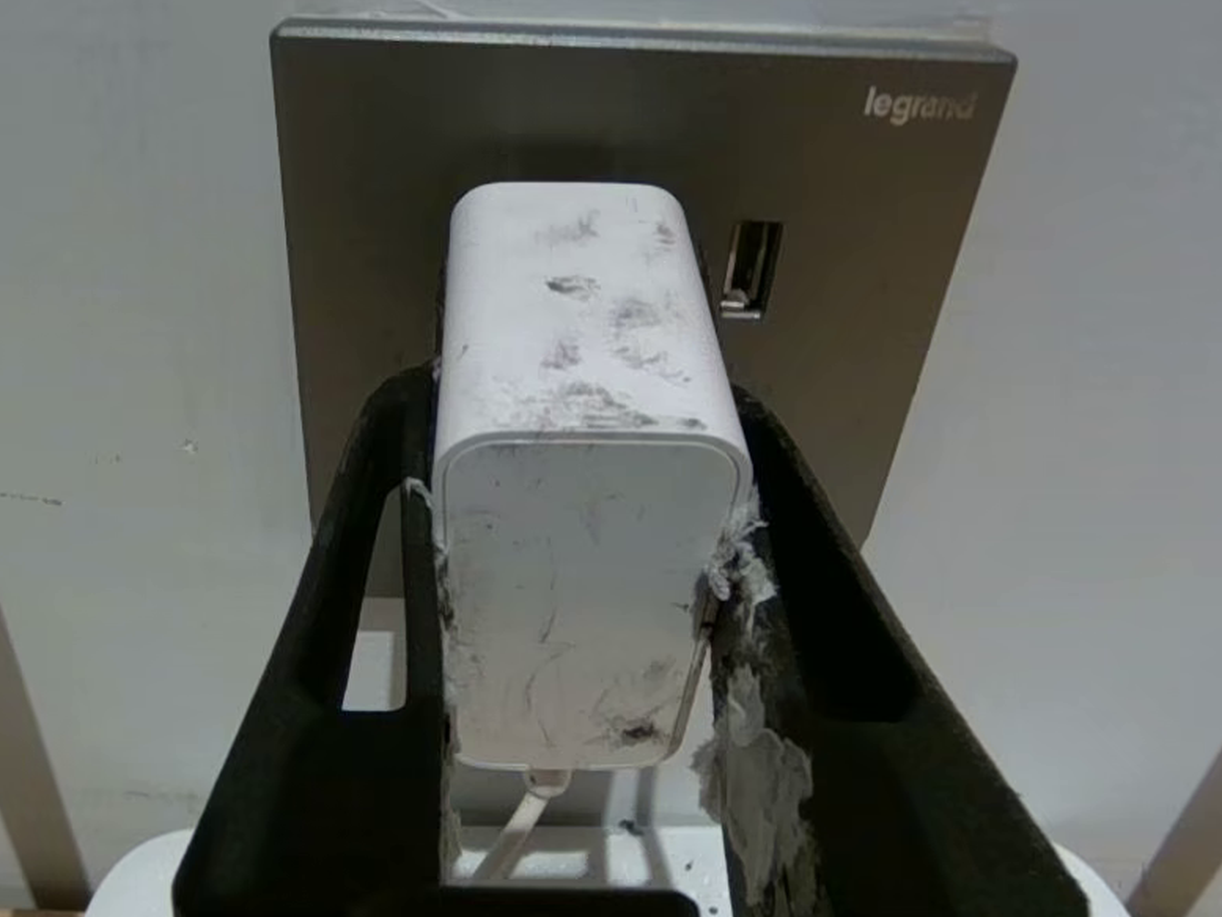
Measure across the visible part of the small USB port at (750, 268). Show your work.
True span ~ 1.3 cm
Endpoints: (740, 318), (761, 220)
Span in the image = sqrt((761 - 740)**2 + (318 - 220)**2) = 100 px
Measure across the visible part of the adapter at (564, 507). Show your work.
True span ~ 3.1 cm
Endpoints: (430, 507), (750, 507)
Span in the image = 750 - 430 = 320 px
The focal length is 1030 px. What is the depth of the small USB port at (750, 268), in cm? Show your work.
Distance = focal length * true span / span in the image = 1030 * 1.3 / 100 = 13.4 cm
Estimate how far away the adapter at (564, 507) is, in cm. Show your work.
Distance = focal length * true span / span in the image = 1030 * 3.1 / 320 = 10.0 cm
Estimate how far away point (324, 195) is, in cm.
13.2
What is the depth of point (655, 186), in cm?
12.7
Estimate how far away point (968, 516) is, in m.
0.17
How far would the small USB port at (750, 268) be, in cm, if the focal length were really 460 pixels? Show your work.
Distance = focal length * true span / span in the image = 460 * 1.3 / 100 = 6.0 cm
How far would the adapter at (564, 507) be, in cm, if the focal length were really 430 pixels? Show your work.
Distance = focal length * true span / span in the image = 430 * 3.1 / 320 = 4.2 cm
